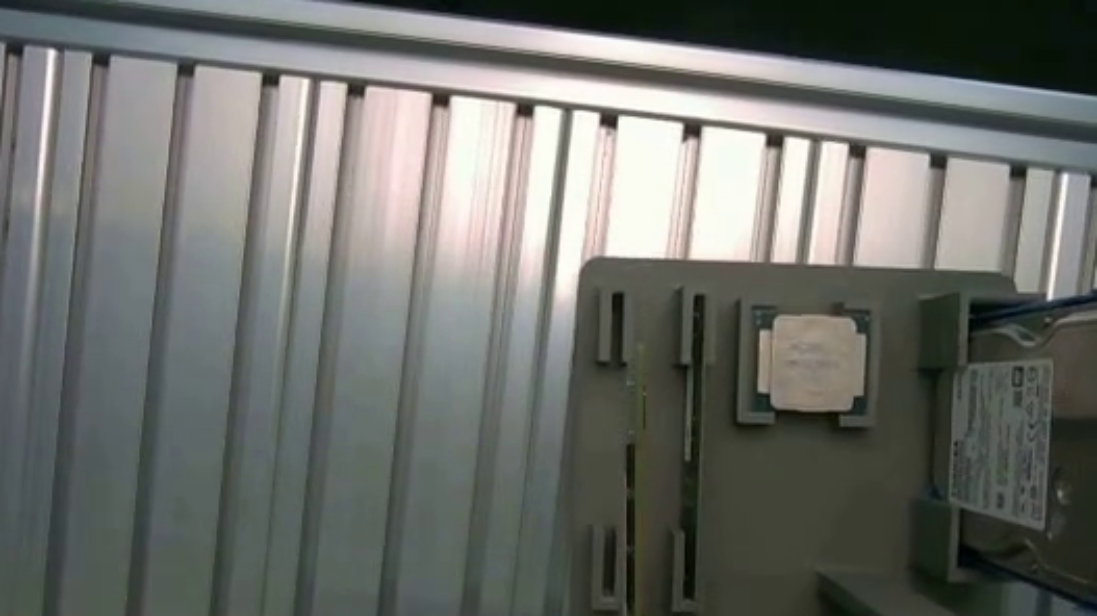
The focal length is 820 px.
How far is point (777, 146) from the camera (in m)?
0.395
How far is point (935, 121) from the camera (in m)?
0.393
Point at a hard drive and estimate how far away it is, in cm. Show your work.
Pixel: (1087, 473)
Endpoints: (1081, 601), (1094, 295)
Size in pixels = sqrt((1094 - 1081)^2 + (601 - 295)^2) = 306 px
True size: about 10.4 cm
Distance from the camera = focal length * true size / size in pixels = 820 * 10.4 / 306 = 27.9 cm
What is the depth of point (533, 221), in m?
0.389
